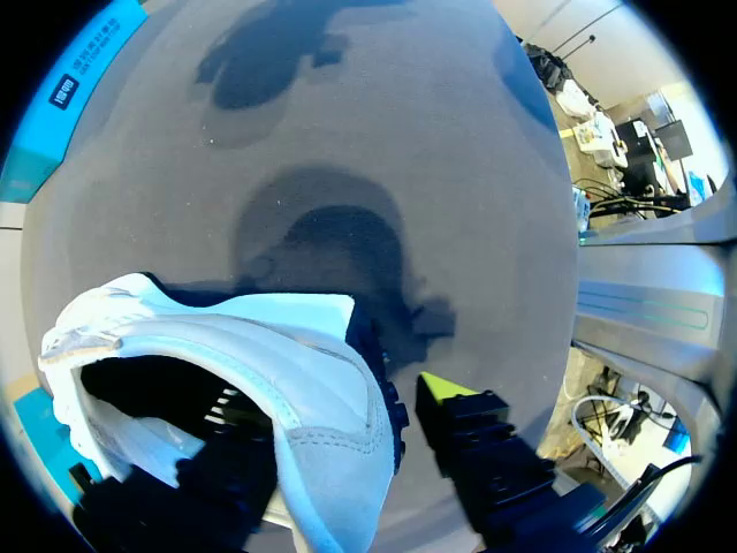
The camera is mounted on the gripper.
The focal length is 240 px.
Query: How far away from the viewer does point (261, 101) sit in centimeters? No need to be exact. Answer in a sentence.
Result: Seen from the camera, point (261, 101) lies at a depth of 13 cm.
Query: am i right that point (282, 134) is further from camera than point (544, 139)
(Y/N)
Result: N
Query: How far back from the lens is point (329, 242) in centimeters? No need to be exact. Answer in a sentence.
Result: From where the picture was taken, point (329, 242) is about 14 cm away.
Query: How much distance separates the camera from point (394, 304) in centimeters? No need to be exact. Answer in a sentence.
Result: Point (394, 304) has a depth from the camera of 15 cm.
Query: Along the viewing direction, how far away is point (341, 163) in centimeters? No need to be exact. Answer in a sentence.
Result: The depth of point (341, 163) is 14 cm.
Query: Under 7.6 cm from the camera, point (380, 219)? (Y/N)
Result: N
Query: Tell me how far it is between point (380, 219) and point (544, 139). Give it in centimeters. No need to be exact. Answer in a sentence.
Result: distance from point (380, 219) to point (544, 139) is roughly 19 cm
